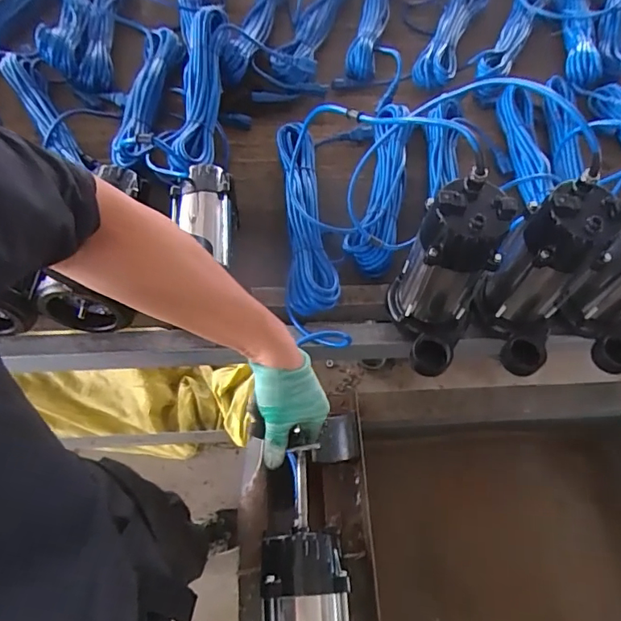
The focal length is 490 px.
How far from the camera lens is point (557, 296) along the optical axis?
0.652m

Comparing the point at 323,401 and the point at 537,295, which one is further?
the point at 537,295

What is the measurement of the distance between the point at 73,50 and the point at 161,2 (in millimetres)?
203

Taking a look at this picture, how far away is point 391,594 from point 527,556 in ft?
0.674

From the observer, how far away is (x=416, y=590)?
0.711 metres

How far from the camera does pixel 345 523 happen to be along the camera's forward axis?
590mm

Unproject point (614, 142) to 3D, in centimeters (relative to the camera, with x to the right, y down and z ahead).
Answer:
(60.0, -32.9, 97.8)

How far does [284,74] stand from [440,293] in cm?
51.8

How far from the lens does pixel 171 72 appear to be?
2.956ft

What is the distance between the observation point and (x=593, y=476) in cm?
70.3

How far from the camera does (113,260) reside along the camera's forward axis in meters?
0.436

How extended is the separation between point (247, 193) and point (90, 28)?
414 mm

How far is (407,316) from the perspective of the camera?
69.0 cm

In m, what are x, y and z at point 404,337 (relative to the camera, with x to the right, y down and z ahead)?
(0.139, 0.041, 0.715)

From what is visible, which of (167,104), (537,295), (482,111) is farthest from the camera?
(482,111)

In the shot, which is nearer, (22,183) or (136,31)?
(22,183)

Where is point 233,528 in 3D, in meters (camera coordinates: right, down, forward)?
(-0.197, 0.562, 1.234)

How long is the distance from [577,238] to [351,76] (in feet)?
1.920

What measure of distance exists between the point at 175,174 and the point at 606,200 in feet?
1.892

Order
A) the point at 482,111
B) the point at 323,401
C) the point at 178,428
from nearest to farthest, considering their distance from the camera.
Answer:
the point at 323,401, the point at 482,111, the point at 178,428

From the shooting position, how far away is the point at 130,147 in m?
0.757

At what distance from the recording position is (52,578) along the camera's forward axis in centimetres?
30.3

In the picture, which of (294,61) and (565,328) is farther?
(294,61)
